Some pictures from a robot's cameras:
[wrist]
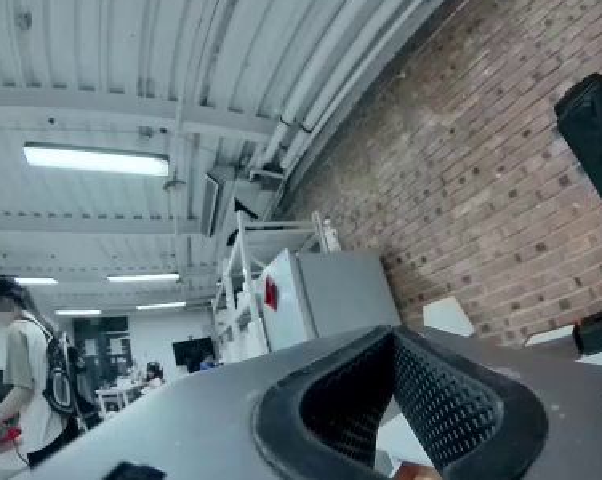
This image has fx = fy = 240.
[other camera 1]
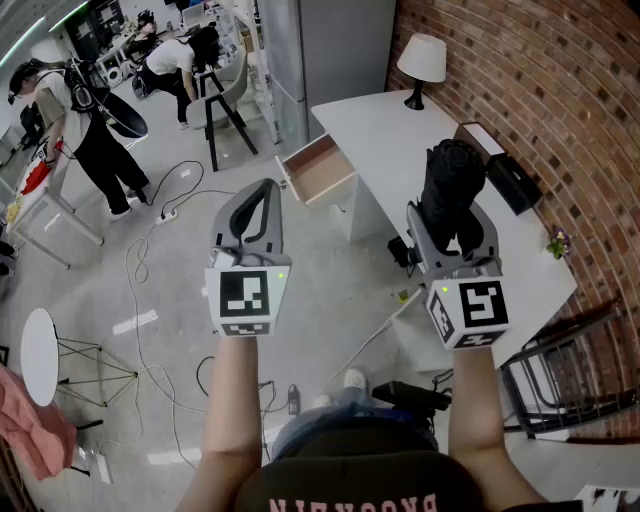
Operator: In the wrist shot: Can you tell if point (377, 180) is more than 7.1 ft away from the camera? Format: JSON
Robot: {"estimate": false}
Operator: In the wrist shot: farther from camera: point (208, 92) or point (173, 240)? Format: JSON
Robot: {"estimate": "point (173, 240)"}
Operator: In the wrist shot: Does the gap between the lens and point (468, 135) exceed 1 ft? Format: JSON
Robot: {"estimate": true}
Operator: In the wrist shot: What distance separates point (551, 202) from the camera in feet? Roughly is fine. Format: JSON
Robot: {"estimate_ft": 2}
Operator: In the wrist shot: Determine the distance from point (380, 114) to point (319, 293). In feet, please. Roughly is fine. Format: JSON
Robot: {"estimate_ft": 4}
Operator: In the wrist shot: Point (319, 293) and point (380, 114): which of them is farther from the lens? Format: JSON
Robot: {"estimate": "point (380, 114)"}
